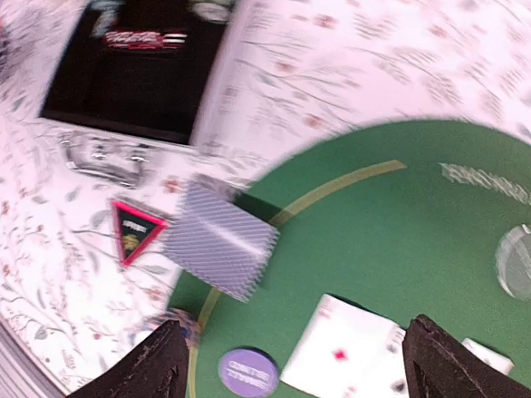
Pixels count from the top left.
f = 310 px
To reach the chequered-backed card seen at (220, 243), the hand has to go left.
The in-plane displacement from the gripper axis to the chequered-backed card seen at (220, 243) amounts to 0.05 metres left and 0.05 metres down.
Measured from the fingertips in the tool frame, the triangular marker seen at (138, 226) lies 0.13 metres left, 0.05 metres down and 0.14 metres forward.
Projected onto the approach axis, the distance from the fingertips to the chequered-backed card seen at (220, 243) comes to 0.12 metres.
